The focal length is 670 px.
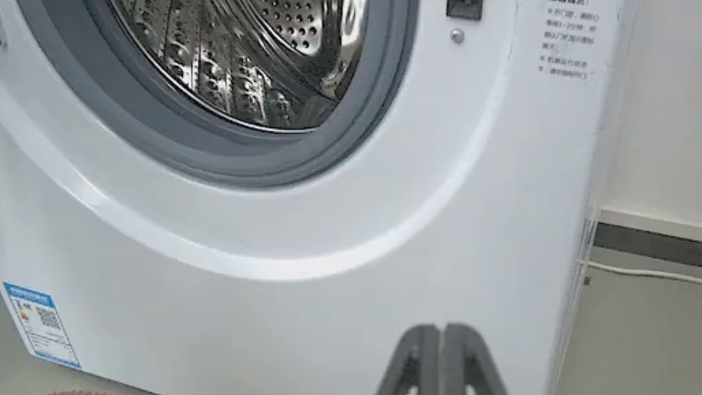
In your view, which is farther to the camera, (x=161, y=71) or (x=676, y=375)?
(x=676, y=375)

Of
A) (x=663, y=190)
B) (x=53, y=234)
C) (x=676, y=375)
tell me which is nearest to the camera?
(x=53, y=234)

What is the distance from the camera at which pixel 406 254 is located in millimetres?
511

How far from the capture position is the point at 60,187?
643mm

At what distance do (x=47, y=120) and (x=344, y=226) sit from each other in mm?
290

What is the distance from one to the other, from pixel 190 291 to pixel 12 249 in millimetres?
216

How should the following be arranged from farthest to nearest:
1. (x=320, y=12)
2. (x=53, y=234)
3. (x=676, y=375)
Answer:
1. (x=676, y=375)
2. (x=53, y=234)
3. (x=320, y=12)

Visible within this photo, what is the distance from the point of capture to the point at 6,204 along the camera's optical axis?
2.263 ft

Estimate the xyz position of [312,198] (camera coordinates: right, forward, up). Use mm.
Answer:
(-30, 549, -2)

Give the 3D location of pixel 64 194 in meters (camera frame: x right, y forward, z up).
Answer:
(-0.257, 0.646, 0.000)

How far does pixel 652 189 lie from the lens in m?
0.960

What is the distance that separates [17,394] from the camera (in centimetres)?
80.7

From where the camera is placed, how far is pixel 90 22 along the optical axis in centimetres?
61.2

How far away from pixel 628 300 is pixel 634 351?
114mm

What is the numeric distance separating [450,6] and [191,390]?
0.489m

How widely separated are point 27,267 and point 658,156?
0.807 metres

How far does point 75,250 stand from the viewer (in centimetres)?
68.1

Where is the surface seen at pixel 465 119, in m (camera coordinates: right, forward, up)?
(0.077, 0.460, 0.052)

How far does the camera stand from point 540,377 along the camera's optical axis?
51.2cm

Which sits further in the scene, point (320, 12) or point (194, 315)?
point (194, 315)

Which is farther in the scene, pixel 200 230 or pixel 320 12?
pixel 200 230

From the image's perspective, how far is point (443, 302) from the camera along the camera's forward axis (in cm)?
51.8

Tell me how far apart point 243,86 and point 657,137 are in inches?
24.11
